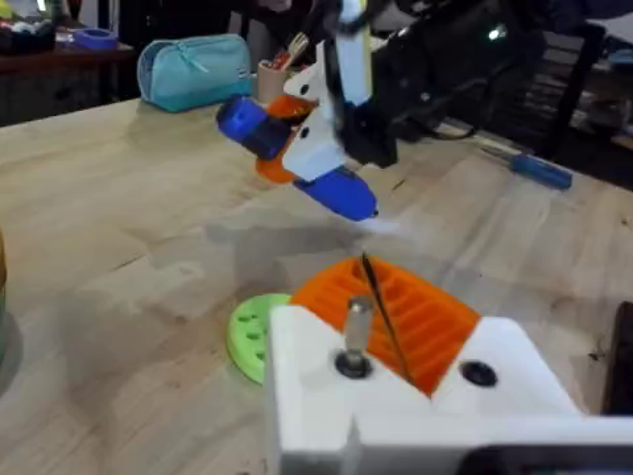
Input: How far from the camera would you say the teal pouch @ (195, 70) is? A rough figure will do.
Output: Roughly 80 centimetres from the viewpoint.
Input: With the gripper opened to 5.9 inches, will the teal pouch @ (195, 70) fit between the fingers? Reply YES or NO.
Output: YES
